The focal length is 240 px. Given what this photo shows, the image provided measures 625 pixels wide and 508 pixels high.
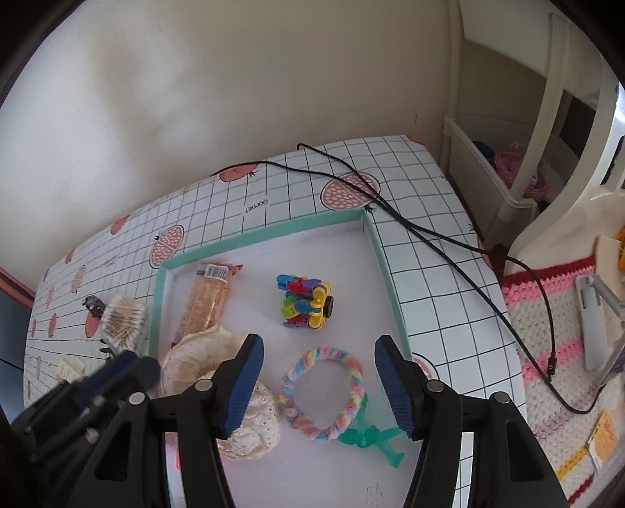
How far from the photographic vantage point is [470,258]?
0.195 m

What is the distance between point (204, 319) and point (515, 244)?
0.283 m

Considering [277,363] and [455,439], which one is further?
[277,363]

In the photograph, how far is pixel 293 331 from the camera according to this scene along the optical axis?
0.197 meters

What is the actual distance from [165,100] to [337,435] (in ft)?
1.577

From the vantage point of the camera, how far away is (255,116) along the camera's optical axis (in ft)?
1.043

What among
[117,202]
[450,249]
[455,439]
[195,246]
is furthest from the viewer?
[117,202]

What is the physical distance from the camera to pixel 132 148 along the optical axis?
30.8 centimetres

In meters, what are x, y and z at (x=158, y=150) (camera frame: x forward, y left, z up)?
(0.331, 0.295, 0.231)

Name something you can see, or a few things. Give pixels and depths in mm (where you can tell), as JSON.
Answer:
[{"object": "teal clip", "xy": [369, 434], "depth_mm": 138}, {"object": "black cable", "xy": [430, 235]}, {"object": "snack packet", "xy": [205, 307], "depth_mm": 197}, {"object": "pastel braided ring", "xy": [322, 393]}, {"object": "teal-rimmed tray", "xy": [270, 231], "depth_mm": 220}, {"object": "cream lace cloth", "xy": [195, 360]}]

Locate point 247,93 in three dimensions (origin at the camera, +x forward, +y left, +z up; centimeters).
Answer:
(28.1, 10.6, 27.7)

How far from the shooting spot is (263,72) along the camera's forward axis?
25.3cm

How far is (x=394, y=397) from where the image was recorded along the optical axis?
84 mm

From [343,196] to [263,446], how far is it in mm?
254

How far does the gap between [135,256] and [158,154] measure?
0.666 ft

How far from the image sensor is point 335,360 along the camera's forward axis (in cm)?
18.1

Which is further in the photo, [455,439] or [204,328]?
[204,328]

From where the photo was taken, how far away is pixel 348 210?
210 mm
